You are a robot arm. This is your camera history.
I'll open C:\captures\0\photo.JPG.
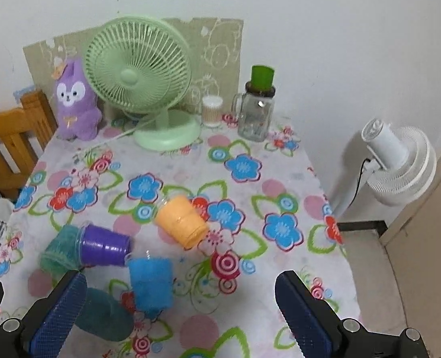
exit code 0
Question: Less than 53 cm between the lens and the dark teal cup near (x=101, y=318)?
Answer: Yes

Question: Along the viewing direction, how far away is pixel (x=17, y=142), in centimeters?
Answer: 62.5 cm

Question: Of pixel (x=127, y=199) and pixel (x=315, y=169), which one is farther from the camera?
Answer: Pixel (x=315, y=169)

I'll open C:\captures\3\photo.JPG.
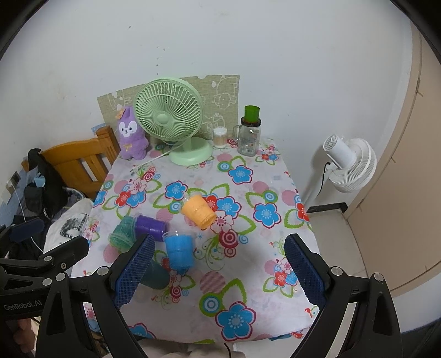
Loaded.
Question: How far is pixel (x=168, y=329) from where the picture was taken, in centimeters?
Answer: 26.0 cm

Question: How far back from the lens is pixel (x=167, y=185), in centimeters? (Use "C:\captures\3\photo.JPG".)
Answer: 54.4 cm

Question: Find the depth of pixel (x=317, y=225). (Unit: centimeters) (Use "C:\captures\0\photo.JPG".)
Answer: 46.0 cm

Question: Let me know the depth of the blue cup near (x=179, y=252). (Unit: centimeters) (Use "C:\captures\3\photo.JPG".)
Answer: 34.1 cm

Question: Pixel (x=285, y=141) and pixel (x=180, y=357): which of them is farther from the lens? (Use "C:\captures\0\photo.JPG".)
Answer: Pixel (x=285, y=141)

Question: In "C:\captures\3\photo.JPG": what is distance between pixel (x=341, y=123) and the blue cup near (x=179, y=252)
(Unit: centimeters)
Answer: 91.9 cm

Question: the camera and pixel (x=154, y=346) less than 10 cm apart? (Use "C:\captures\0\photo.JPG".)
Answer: No

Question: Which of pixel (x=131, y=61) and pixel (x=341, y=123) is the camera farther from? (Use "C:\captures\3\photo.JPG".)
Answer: Pixel (x=341, y=123)

